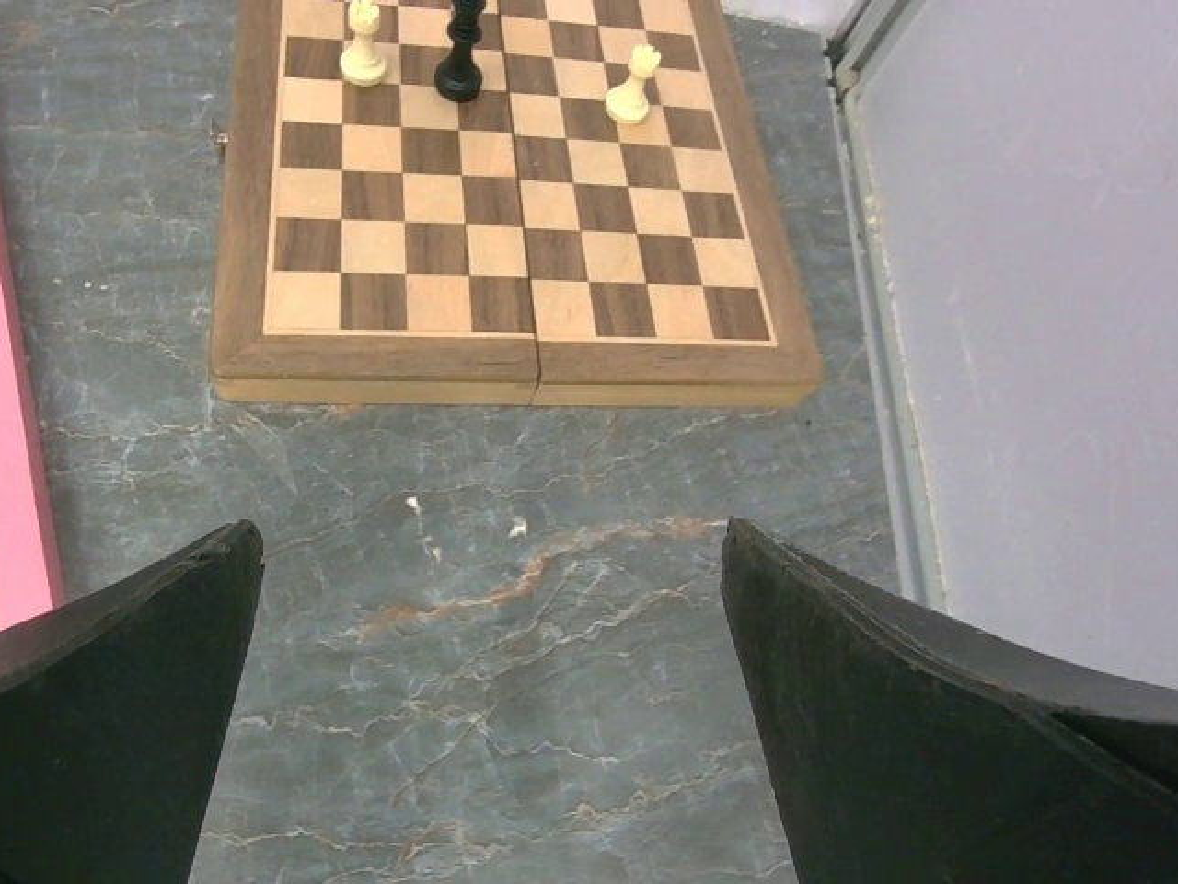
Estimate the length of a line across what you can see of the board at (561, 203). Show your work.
Physical size ≈ 28.4 cm
Opposite edges: (225, 203), (775, 203)
Size in the image = 775 − 225 = 550 px
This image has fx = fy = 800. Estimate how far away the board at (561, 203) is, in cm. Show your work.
Depth = focal length × physical size / size in the image = 800 × 28.4 / 550 = 41.3 cm
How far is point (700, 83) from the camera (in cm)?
45.8
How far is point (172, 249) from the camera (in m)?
0.384
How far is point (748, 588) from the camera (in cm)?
13.5
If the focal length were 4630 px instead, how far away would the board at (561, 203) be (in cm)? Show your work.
Depth = focal length × physical size / size in the image = 4630 × 28.4 / 550 = 239.1 cm
